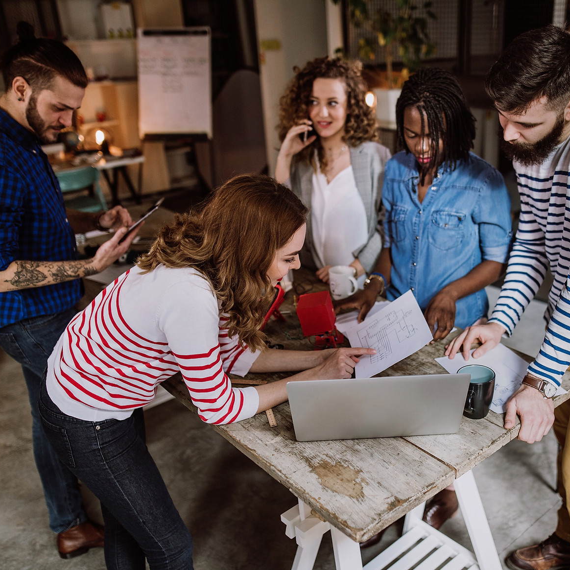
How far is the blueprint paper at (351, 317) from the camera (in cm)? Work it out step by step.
Edges: (345, 336), (386, 300)
True size ~ 16.5 cm
Size in pixels = sqrt((386 - 345)**2 + (336 - 300)**2) = 55 px
Focal length ~ 570 px
Distance from the camera = focal length * true size / size in pixels = 570 * 16.5 / 55 = 171.0 cm
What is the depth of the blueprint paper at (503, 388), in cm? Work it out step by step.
Edges: (438, 357), (502, 413)
True size ~ 21.4 cm
Size in pixels = sqrt((502 - 438)**2 + (413 - 357)**2) = 85 px
Distance from the camera = focal length * true size / size in pixels = 570 * 21.4 / 85 = 143.5 cm
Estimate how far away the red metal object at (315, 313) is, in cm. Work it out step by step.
Edges: (310, 293), (320, 334)
True size ~ 11.7 cm
Size in pixels = sqrt((320 - 310)**2 + (334 - 293)**2) = 42 px
Distance from the camera = focal length * true size / size in pixels = 570 * 11.7 / 42 = 158.8 cm
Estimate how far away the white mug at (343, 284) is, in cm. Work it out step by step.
Edges: (343, 265), (343, 298)
True size ~ 10.9 cm
Size in pixels = 298 - 265 = 33 px
Distance from the camera = focal length * true size / size in pixels = 570 * 10.9 / 33 = 188.3 cm
